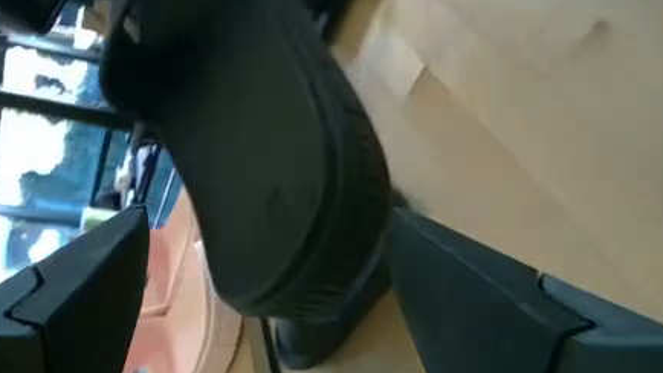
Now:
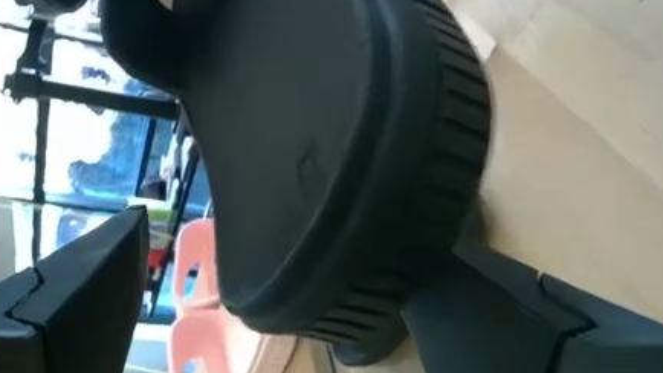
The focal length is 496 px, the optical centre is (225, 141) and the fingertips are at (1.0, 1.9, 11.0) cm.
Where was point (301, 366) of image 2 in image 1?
[242, 369]
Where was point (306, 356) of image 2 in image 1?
[246, 360]
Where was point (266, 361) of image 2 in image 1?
[209, 365]
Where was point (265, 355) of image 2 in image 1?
[207, 360]
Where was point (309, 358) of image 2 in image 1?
[249, 362]
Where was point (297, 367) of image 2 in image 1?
[238, 370]
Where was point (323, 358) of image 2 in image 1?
[262, 362]
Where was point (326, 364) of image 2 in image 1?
[265, 367]
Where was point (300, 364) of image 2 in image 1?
[240, 367]
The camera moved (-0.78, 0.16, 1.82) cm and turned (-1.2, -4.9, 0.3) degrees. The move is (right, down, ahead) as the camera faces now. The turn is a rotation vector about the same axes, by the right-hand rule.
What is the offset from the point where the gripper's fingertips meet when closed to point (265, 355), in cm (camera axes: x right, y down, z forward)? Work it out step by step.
In image 1: (207, 360)
Lens distortion: small
Corrected for the turn = (207, 360) rotated by (1.2, 4.9, -0.3) degrees = (251, 348)
Shift in x = 251 - 265 = -14 px
Pixels from centre = 251 - 225 = 26 px
Depth = (focal length * move right - pixels from centre * move ahead) / shift = (496 * (-0.78) - 26 * 1.82) / (-14) = (-386.88 - 47.32) / (-14) = -434.2 / (-14) = 31.0 cm
Right of the camera = (x - centre x) * depth / focal length = (265 - 225) * 31.0 / 496 = 2.5 cm
Down from the camera = (y - centre y) * depth / focal length = (355 - 141) * 31.0 / 496 = 13.4 cm
Offset = (right, down, depth) - fingertips = (2.5, 13.4, 31.0) - (1.0, 1.9, 11.0) = (1.5, 11.5, 20.0) cm
If I closed now, would that point be between the fingertips? no
